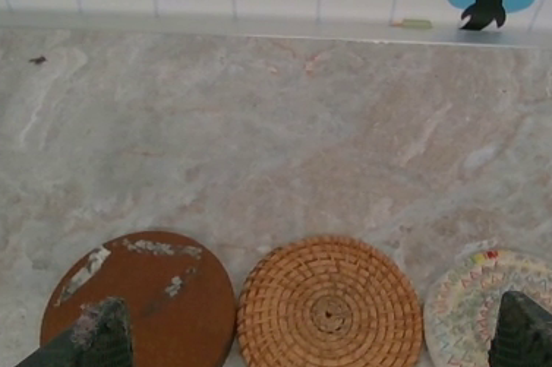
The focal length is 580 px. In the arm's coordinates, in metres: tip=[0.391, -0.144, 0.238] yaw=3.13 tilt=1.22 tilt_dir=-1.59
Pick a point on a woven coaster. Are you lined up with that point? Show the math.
Woven coaster: at (330, 358)
Going straight down, the gripper lands: below the picture
Gap right in the picture ≈ 0.018 m
Gap up in the picture ≈ 0.078 m
Picture right, in the arm's axes = (cos(yaw), sin(yaw)) = (cos(3.13), sin(3.13)) = (-1.000, 0.012)
Picture up, in the arm's axes = (-sin(yaw), cos(yaw)) = (-0.012, -1.000)
Move = gap right · picture right + gap up · picture up = 0.018 · (-1.000, 0.012) + 0.078 · (-0.012, -1.000) = (-0.019, -0.078) m
Target = tip + move = (0.391, -0.144) + (-0.019, -0.078) = (0.372, -0.222) m
Length of the move = √((-0.019)² + (-0.078)²) = 0.080 m
Lined up (within 0.02 m)? 0.080 ≥ 0.02, so no
